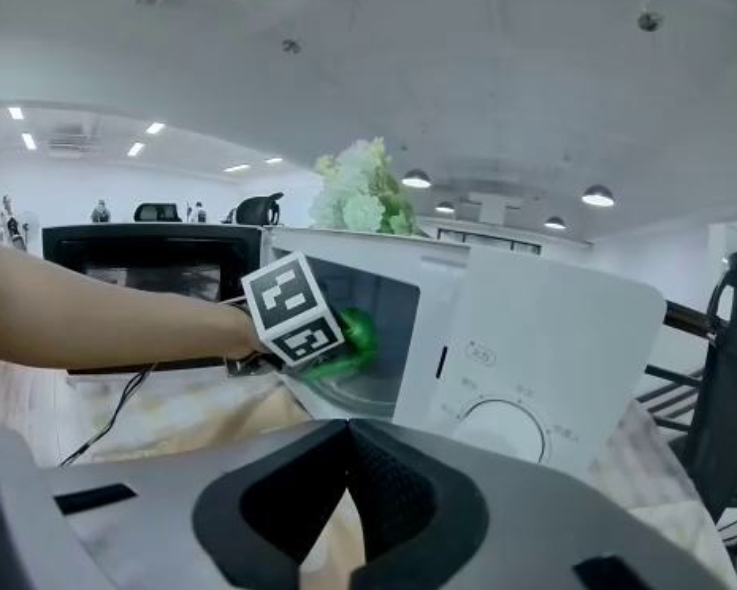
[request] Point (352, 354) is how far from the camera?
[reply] Around 347 mm.
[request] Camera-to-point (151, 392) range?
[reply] Its depth is about 262 mm.
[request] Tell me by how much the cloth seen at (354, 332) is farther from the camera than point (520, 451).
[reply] I'd say 269 mm.
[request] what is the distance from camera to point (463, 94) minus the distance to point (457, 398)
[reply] The gap is 2654 mm.
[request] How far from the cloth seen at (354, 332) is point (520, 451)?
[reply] Somewhere around 283 mm.
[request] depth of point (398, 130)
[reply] Around 3866 mm.
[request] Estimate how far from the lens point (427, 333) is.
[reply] Looks like 158 mm.
